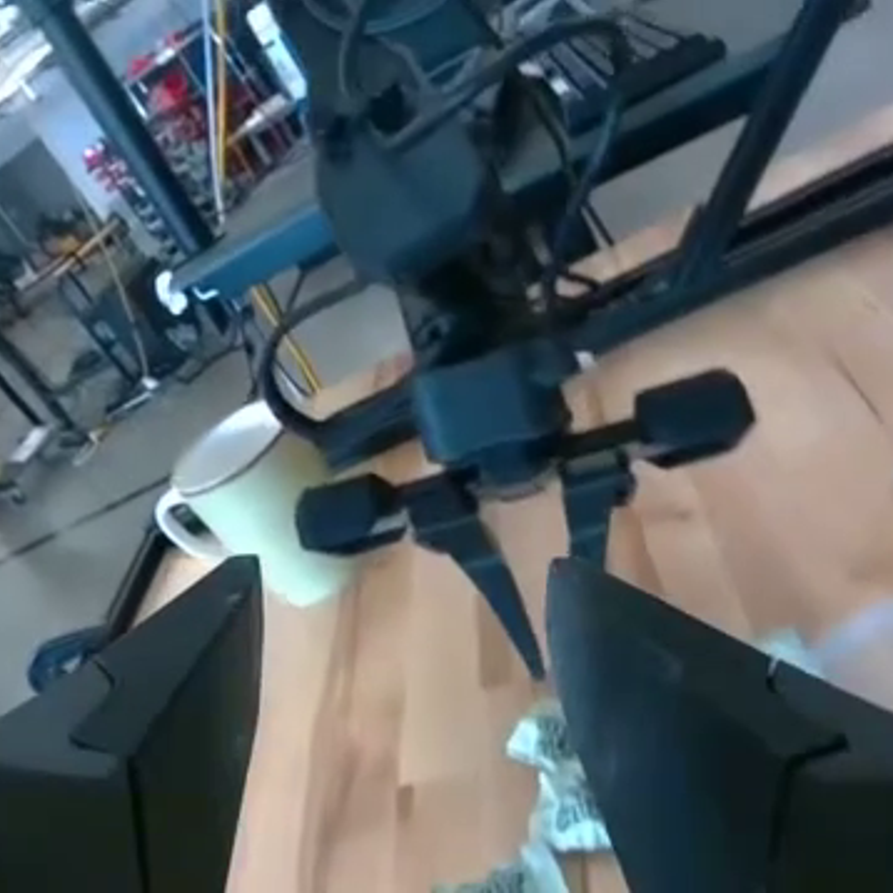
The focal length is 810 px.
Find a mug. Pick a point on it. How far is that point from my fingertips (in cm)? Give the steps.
Where the fingertips would meet: at (408, 593), depth ≈ 11.0 cm
Mug: at (245, 470), depth ≈ 49.3 cm
Forward = object depth - fingertip depth = 49.3 - 11.0 = 38.3 cm
Right of the fingertips ≈ -6.4 cm
Down from the fingertips ≈ -0.8 cm
Distance = √(forward² + right² + down²) = √(38.3² + (-6.4)² + (-0.8)²) = 38.8 cm
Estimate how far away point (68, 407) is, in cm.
435.7
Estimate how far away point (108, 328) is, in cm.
423.4
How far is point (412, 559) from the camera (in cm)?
52.1
